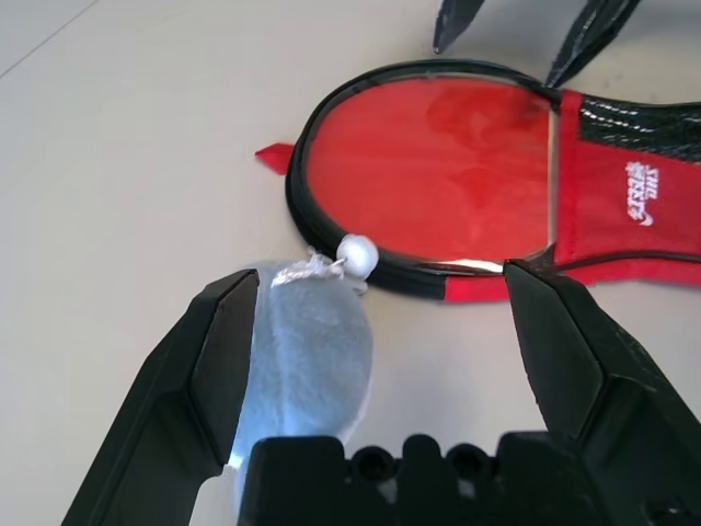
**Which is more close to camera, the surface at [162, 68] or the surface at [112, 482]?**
the surface at [112, 482]

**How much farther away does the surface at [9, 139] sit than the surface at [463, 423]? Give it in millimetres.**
~116 mm

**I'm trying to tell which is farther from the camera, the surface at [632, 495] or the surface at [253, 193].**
the surface at [253, 193]

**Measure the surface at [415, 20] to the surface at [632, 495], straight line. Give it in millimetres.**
~376 mm

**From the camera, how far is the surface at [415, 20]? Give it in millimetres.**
~358 mm

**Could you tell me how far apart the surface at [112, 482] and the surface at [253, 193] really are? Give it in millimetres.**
~219 mm

